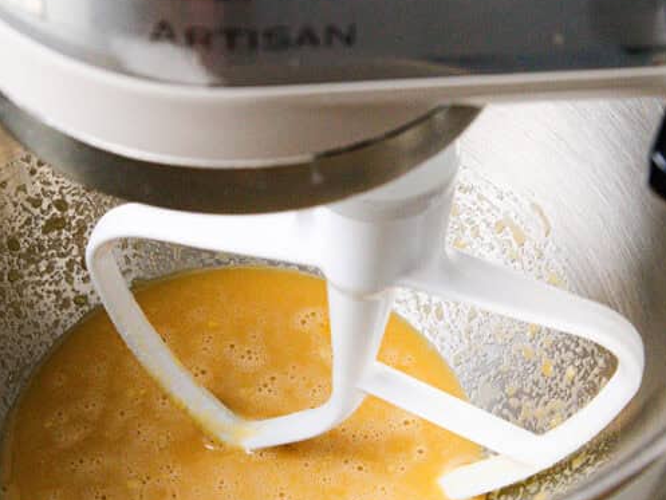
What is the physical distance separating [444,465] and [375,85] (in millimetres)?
366

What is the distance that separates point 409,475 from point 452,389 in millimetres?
61

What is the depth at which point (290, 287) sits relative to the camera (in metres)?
0.68

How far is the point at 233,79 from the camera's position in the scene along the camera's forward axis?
265 mm

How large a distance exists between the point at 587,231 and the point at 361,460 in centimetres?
15

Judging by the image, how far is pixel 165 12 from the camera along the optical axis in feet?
0.83

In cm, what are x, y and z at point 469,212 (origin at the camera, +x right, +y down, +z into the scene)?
(7, -2, 64)

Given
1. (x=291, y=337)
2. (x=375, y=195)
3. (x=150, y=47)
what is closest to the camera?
(x=150, y=47)

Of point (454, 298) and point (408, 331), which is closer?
point (454, 298)

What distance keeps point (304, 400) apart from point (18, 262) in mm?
159

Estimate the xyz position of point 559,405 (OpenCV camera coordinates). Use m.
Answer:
(0.10, 0.07, 0.57)

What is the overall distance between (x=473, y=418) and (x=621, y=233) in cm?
10

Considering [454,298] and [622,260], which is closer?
[454,298]

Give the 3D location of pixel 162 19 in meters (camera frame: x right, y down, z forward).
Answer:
(-0.03, -0.05, 0.25)

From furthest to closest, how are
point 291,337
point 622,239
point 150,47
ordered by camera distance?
1. point 291,337
2. point 622,239
3. point 150,47

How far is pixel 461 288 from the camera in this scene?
443 mm

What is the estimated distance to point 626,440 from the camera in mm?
462

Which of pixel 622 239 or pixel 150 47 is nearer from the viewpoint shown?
pixel 150 47

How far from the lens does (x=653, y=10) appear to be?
269 millimetres

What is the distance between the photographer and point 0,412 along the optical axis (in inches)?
24.3

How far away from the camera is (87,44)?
26cm

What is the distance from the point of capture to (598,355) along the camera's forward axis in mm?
549

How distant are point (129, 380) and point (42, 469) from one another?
0.06 metres
